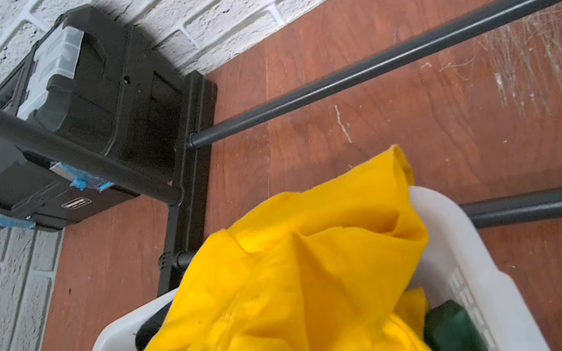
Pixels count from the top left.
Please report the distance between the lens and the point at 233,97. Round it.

0.49 m

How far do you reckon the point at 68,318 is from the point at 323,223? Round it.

0.56 m

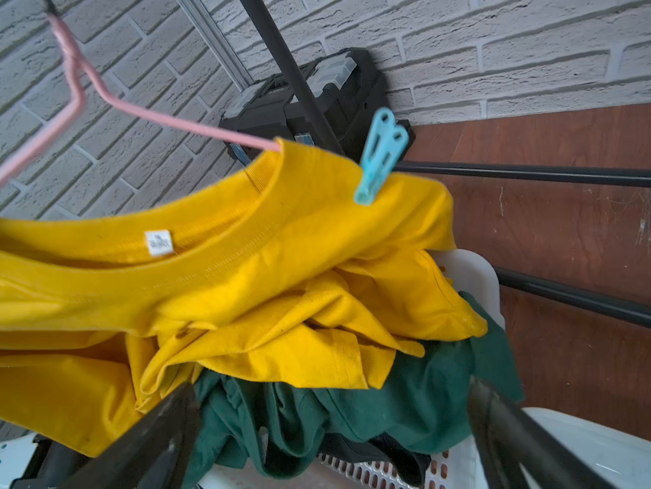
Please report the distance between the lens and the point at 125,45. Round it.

0.61 m

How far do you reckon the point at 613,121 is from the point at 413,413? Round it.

0.47 m

